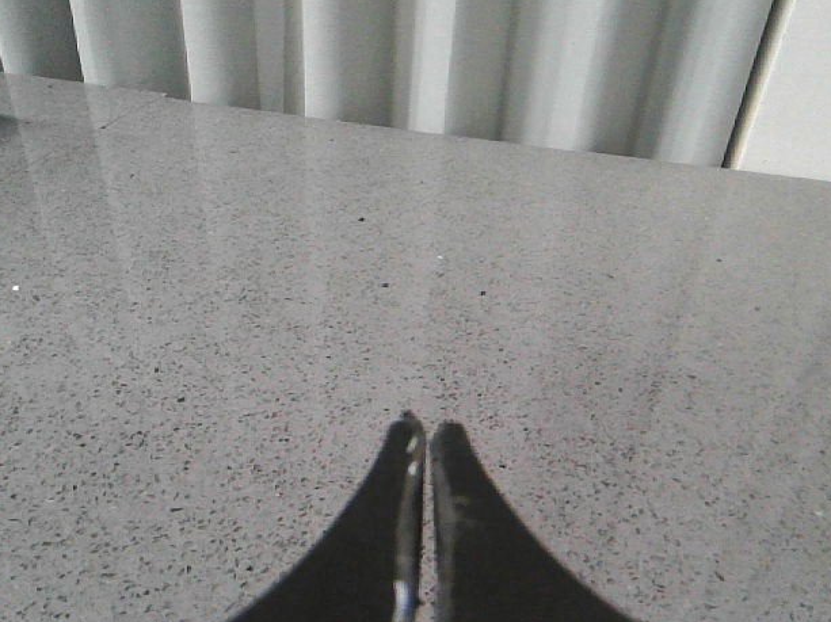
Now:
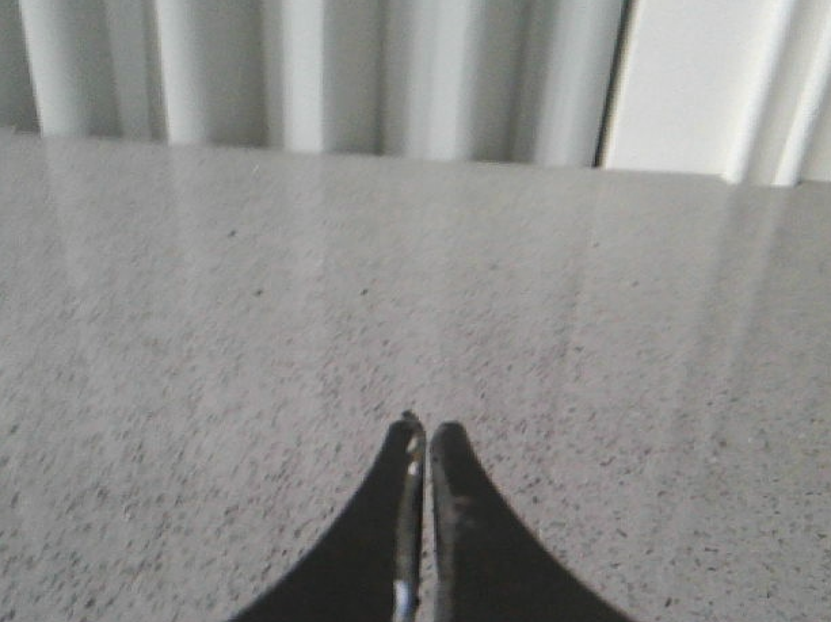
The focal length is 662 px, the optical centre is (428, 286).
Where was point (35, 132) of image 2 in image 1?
[185, 100]
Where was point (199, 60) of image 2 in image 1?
[337, 39]
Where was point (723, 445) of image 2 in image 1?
out of view
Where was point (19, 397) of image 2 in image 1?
[185, 370]
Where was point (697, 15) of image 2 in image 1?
out of view
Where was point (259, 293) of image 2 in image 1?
[385, 285]
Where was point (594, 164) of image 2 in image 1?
[723, 165]
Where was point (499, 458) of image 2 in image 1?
[606, 484]
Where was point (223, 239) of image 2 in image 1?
[352, 225]
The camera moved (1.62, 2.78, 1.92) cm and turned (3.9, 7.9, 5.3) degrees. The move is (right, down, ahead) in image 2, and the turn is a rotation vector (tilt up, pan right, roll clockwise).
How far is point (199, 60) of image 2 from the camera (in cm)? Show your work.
Match in image 1: (337, 39)
Lens distortion: small
Without the rotation = (337, 39) rotated by (-3.9, -7.9, -5.3) degrees = (224, 96)
Parallax in y = 96 - 60 = 36 px
Pixels from centre = 96 - 286 = -190 px
Depth = (focal length * move down - pixels from centre * move ahead) / parallax = (662 * 2.78 - (-190) * 1.92) / 36 = (1840.36 - (-364.8)) / 36 = 2205.16 / 36 = 61.3 cm
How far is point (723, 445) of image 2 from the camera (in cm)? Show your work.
Match in image 1: out of view, so can't triangulate
Estimated depth ≈ 27.9 cm
